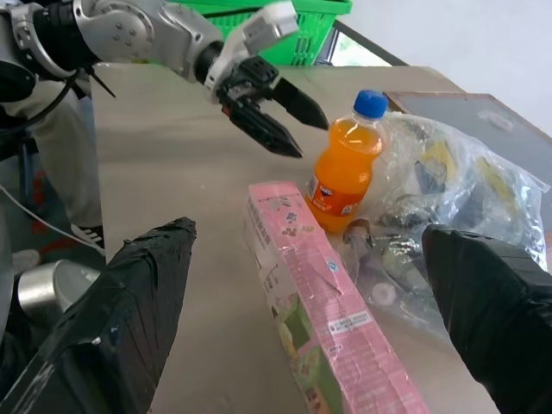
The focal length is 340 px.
**Where along the depth axis is the point at (59,47), counting from the camera? [inches]**
12.3 inches

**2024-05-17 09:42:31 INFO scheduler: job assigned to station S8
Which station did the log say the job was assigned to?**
The job was assigned to station S8.

**State how much farther from the camera the point at (90,62) is than the point at (441,292). [inches]**
9.6 inches

**need distance the point at (90,62) to the pink carton at (324,323)
[inches]**
12.9 inches

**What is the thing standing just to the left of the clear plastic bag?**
A bottle of orange drink

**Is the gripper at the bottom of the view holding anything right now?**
No, nothing is gripped

**The pink carton at (324,323) or the point at (488,351): which one is farther away from the camera?**
the pink carton at (324,323)

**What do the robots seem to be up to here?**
Picking up or sorting packaged items

